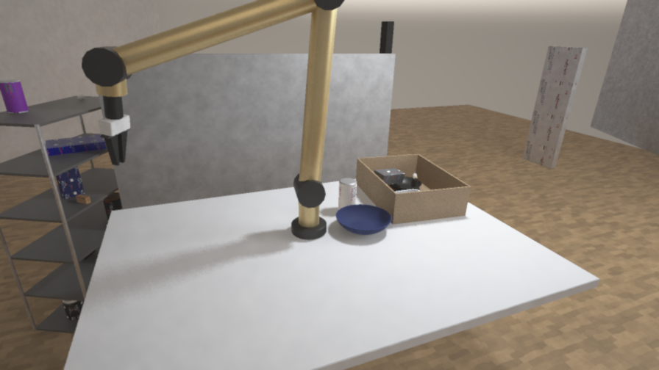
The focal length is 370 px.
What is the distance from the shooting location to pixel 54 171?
1388 millimetres

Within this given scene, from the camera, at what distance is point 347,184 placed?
135.9cm

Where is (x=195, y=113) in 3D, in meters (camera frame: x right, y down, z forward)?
(-0.594, -0.317, 1.646)

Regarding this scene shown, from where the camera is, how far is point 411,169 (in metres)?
1.74

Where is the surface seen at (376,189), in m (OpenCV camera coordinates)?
(0.185, 0.016, 1.450)

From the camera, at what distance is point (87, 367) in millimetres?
749

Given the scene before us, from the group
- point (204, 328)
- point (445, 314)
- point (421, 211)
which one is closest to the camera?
point (204, 328)

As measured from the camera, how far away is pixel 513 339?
1.67 m

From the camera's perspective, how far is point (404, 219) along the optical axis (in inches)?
52.77

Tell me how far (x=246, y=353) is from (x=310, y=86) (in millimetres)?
708

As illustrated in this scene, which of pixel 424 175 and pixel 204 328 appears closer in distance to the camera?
pixel 204 328

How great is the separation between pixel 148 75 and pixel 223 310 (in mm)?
1091

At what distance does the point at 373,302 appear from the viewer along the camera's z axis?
949mm

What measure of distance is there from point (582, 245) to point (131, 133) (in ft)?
8.90

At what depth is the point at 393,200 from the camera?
1308mm

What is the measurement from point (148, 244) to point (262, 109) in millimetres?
835

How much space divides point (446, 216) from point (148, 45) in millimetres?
1099

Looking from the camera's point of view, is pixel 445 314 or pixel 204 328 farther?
pixel 445 314

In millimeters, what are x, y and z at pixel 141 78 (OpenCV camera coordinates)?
(-767, -437, 1519)

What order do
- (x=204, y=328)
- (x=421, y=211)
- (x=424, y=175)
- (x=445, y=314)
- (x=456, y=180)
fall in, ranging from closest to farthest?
(x=204, y=328) < (x=445, y=314) < (x=421, y=211) < (x=456, y=180) < (x=424, y=175)

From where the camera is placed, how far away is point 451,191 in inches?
53.17

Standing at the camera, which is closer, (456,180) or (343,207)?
(343,207)

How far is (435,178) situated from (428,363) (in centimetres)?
76.8
